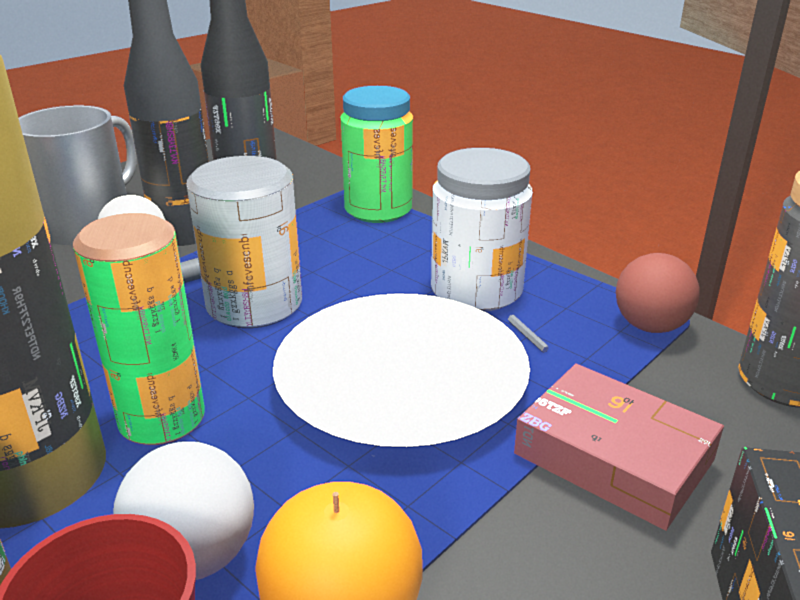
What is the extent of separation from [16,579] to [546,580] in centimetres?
24.2

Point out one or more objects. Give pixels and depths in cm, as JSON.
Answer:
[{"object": "ball", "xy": [193, 499], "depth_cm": 36.0}]

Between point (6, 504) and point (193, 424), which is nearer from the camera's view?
point (6, 504)

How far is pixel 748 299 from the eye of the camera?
2349mm

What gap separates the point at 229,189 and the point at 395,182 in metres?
0.216

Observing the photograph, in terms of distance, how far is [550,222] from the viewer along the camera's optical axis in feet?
9.171

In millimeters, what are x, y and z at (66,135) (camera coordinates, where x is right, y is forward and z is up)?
(-278, 658, 137)

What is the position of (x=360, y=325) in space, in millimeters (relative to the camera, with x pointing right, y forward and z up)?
(-29, 571, -18)

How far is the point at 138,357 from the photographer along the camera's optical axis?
0.439 meters

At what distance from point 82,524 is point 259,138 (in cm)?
46.7

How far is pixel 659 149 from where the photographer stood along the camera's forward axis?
11.163ft

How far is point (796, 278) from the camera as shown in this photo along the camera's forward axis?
1.537ft

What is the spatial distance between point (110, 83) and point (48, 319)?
4.276m

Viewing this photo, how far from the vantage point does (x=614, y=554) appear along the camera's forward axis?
410 mm

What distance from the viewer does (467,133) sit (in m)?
3.579

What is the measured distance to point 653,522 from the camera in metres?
0.422

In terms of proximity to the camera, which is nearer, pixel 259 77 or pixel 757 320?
pixel 757 320

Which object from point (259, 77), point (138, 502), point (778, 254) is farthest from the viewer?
point (259, 77)
